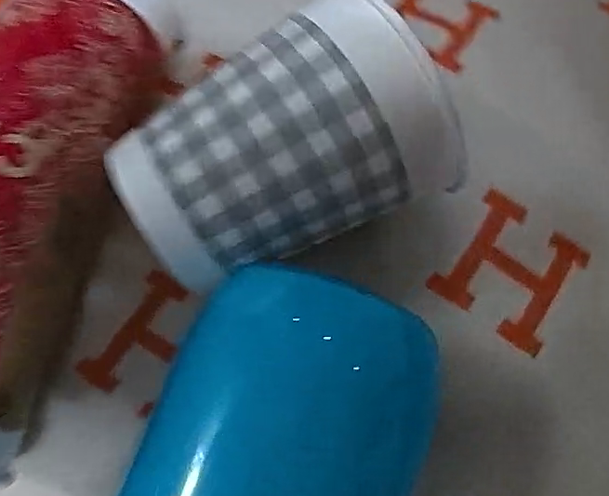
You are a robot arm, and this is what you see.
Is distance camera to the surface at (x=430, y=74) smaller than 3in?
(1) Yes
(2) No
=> (2)
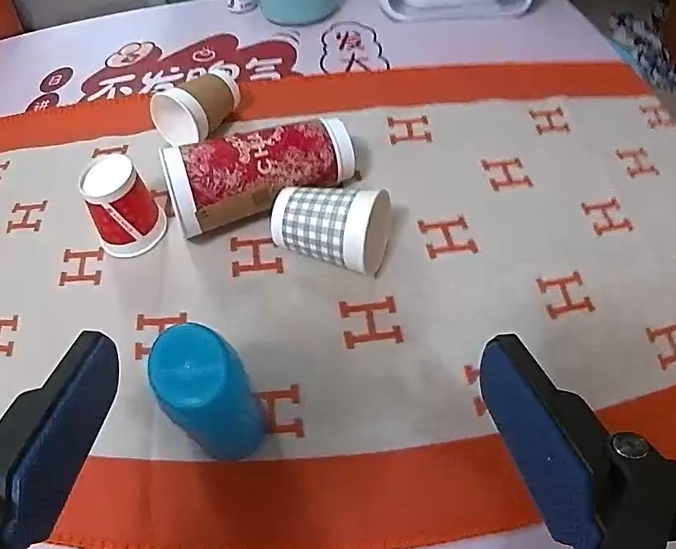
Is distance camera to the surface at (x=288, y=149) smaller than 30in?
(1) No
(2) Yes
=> (2)
